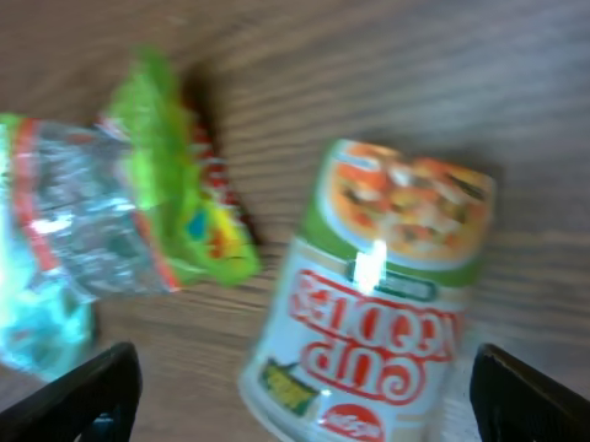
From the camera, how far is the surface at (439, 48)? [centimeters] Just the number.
18.2
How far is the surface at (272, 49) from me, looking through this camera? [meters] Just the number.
0.219
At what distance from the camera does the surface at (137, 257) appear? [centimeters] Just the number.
24.7
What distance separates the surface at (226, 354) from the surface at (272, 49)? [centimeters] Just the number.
19.5
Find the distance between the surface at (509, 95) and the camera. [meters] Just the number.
0.173
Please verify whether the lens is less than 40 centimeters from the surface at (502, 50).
yes
